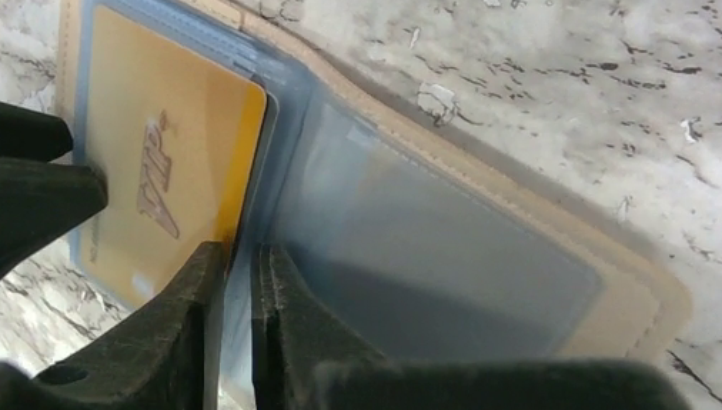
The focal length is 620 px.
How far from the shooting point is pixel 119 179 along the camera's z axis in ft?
0.553

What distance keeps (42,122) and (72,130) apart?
0.012 m

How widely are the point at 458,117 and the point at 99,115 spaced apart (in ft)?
0.336

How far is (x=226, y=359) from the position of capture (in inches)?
6.93

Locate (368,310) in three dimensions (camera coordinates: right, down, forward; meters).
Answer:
(0.001, 0.024, 0.142)

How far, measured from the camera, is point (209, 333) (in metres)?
0.111

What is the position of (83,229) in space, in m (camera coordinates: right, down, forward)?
(-0.088, 0.008, 0.186)

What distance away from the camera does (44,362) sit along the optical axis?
0.242m

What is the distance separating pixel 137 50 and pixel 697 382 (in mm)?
139

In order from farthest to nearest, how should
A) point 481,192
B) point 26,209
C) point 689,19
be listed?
point 26,209
point 481,192
point 689,19

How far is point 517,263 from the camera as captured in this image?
0.124 meters

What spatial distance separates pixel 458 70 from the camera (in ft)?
0.393

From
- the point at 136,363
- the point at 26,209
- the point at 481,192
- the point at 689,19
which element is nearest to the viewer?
the point at 136,363

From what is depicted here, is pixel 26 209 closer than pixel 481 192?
No

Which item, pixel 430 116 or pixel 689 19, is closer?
pixel 689 19

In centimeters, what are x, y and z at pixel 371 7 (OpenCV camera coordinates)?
(0.2, -4.0, 12.4)

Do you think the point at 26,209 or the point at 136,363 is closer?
the point at 136,363

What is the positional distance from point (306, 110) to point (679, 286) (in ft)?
0.254

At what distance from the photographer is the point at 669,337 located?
117 millimetres

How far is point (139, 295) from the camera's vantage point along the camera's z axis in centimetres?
18.2

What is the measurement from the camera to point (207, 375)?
0.368 feet

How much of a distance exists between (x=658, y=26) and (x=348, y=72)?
2.22 inches

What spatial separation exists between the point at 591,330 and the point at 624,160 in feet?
0.106
